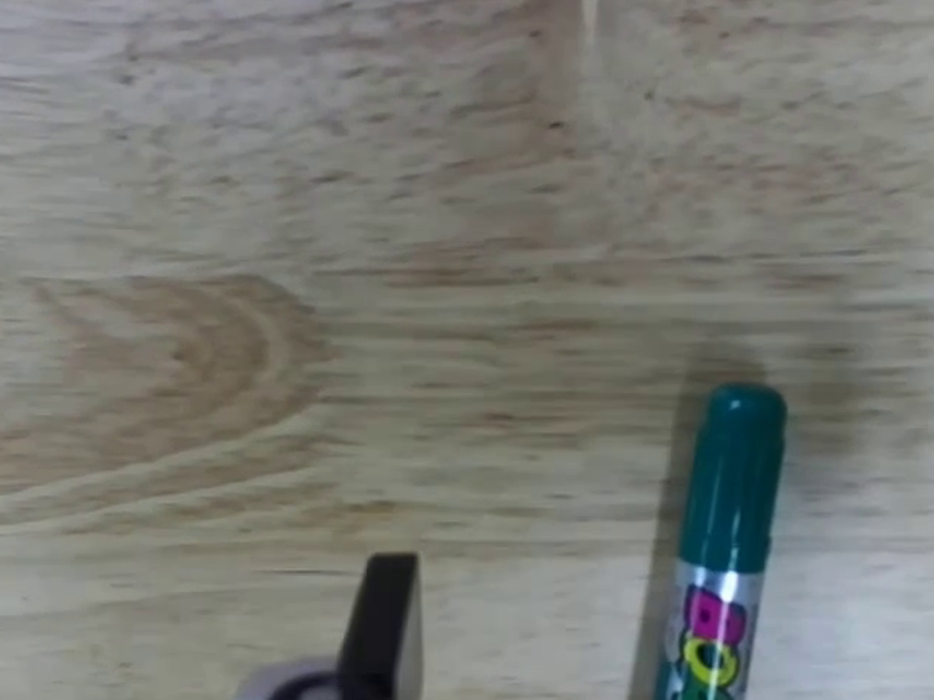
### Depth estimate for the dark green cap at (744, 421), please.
About 19.5 centimetres

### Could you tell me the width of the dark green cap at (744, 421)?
About 1.6 centimetres

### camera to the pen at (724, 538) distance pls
About 19.7 centimetres

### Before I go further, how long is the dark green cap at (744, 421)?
About 3.4 centimetres

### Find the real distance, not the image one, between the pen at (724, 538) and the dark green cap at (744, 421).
About 2.2 centimetres

